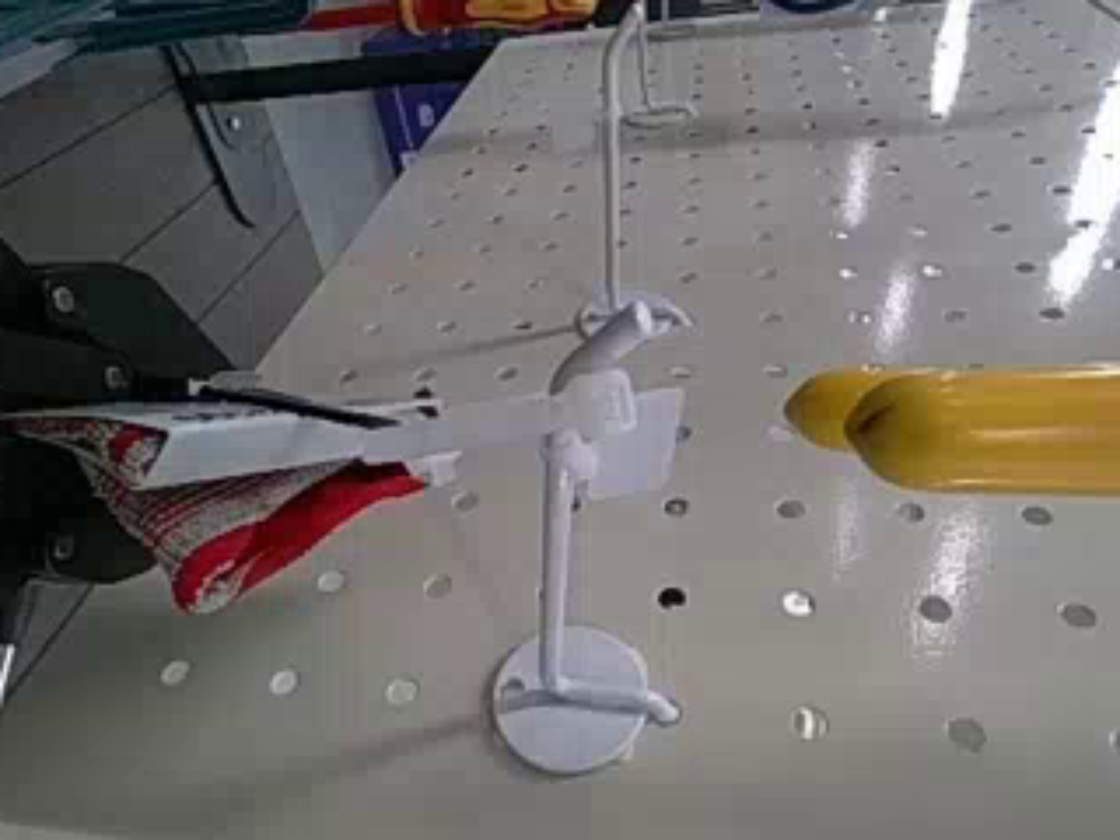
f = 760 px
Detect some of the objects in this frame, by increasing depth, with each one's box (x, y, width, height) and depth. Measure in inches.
white metal hook: [494, 301, 188, 473], 6.2 in
white metal hook: [578, 0, 115, 340], 10.1 in
white metal hook: [623, 0, 73, 130], 16.5 in

